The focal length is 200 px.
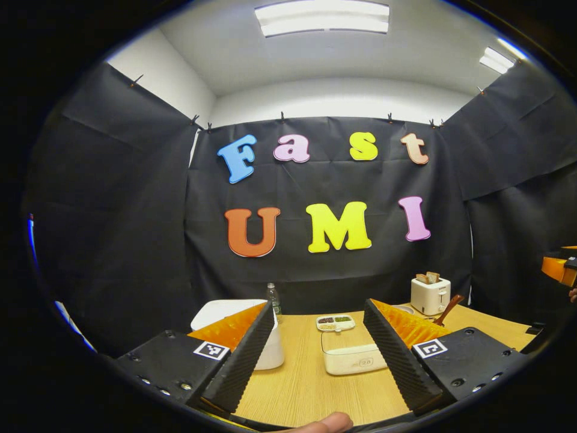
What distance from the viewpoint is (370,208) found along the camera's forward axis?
1025mm

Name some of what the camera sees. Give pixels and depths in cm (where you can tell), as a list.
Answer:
- white toaster (430, 295): 53.8 cm
- white rice cooker (228, 309): 54.4 cm
- wooden table (301, 385)
- square black-and-white marker (211, 350)
- clear bottle (272, 299)
- low white box (352, 359): 37.3 cm

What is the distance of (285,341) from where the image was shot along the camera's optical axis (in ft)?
1.859

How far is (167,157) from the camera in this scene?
91.2cm

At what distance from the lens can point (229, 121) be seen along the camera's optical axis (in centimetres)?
180.5

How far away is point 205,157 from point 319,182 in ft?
2.618

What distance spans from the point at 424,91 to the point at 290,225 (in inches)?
98.24

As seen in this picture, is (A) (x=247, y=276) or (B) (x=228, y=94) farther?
(B) (x=228, y=94)

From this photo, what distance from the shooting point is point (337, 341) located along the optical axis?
530 mm

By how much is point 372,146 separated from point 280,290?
45.74 inches

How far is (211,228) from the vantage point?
1063 mm

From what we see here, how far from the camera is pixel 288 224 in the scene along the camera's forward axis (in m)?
1.062

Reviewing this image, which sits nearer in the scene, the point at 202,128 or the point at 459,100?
the point at 202,128

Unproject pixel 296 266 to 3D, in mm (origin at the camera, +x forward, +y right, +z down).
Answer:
(999, 37, 303)

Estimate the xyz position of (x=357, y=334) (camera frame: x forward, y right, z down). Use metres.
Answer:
(0.555, 0.235, 0.506)

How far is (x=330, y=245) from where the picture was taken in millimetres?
1010

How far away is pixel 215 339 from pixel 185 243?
1.093m

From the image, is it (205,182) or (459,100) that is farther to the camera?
(459,100)
